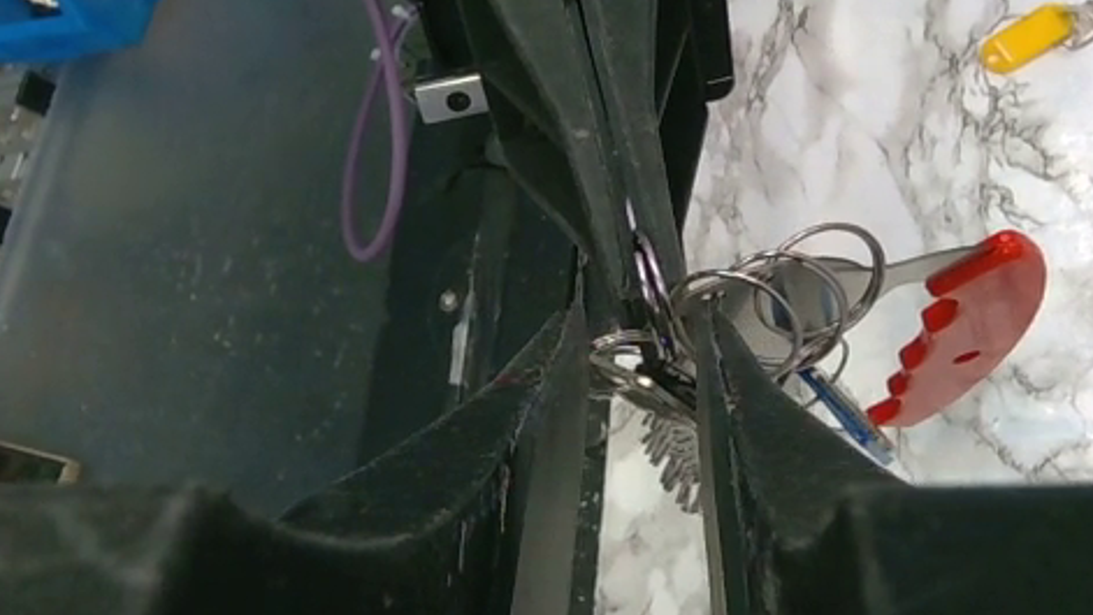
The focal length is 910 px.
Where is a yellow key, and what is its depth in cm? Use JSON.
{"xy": [1040, 31], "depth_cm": 46.0}
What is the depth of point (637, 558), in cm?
43.8
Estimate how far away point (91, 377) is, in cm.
61.5
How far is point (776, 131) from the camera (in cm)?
49.9
